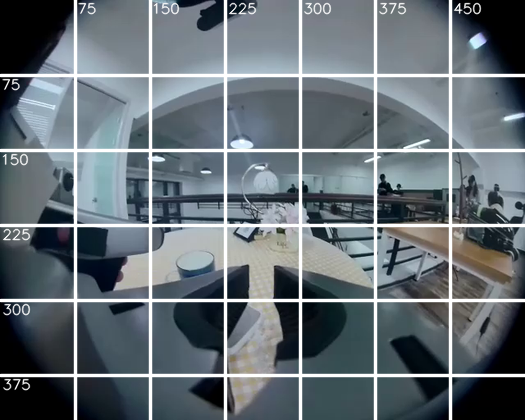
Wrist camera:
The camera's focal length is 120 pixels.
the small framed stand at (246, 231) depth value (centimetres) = 62.9
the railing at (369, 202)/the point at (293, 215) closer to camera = point at (293, 215)
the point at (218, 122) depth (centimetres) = 290.8
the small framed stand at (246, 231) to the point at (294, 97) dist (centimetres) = 303.9
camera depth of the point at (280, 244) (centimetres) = 47.6
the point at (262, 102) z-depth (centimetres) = 232.5
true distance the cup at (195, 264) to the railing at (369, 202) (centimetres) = 133.0
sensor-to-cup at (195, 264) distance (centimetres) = 20.0
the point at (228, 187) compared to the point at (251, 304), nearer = point at (251, 304)
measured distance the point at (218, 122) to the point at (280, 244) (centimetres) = 371.8
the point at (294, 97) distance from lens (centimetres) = 213.7
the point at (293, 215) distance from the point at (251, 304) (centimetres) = 30.3
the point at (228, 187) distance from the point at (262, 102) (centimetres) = 394.5
